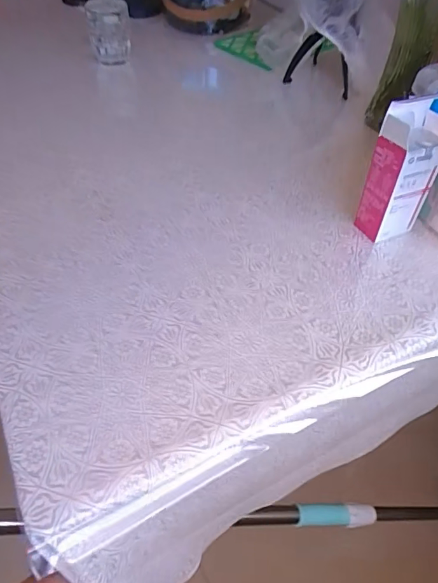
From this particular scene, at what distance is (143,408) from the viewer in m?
0.375

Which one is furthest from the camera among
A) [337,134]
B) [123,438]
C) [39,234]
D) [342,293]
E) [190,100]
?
[190,100]

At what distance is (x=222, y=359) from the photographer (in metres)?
0.406

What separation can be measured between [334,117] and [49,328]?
595 millimetres

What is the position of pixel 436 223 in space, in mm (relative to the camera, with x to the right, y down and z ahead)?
(251, -79, 510)

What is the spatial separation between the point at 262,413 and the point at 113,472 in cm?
12.5

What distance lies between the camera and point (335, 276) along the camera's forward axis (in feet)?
1.594

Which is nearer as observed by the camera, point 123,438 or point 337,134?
point 123,438

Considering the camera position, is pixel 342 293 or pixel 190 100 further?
pixel 190 100

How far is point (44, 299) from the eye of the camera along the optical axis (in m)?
0.456

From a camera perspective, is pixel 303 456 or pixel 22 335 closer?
pixel 22 335

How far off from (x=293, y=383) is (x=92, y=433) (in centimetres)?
17.4

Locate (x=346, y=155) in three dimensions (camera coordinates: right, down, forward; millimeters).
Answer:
(194, -205, 668)

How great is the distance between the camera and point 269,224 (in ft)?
1.782

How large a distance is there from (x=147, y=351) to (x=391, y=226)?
0.999 ft

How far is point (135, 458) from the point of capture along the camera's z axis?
1.134ft

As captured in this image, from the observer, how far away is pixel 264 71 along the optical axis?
814 mm

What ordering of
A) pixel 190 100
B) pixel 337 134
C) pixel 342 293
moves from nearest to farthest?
pixel 342 293 < pixel 337 134 < pixel 190 100

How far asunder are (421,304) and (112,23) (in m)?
0.738

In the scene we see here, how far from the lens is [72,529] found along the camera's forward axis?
1.067ft

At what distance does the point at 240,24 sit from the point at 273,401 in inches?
34.41

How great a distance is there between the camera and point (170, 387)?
38.6 centimetres

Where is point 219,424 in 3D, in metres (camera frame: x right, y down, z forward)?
(0.000, 0.109, 0.362)
